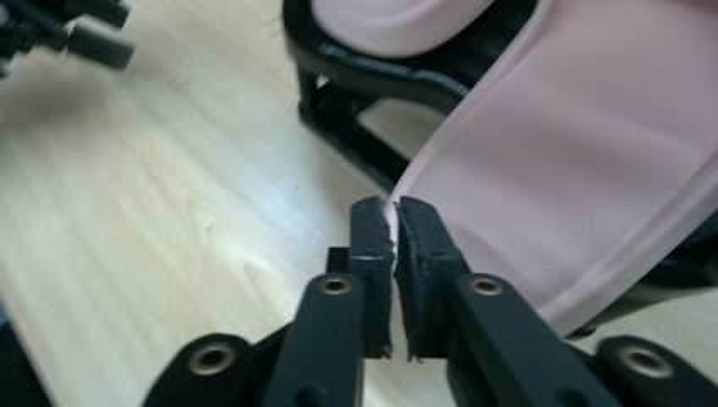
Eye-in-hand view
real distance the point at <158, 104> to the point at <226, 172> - 10.5cm.
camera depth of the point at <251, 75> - 34.5cm.
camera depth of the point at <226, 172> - 29.0cm.
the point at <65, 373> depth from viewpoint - 21.8cm.
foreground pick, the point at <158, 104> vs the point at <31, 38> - The point at <31, 38>.
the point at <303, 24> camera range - 21.2cm.
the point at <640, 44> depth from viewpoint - 14.2cm.
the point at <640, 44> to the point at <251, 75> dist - 29.9cm.
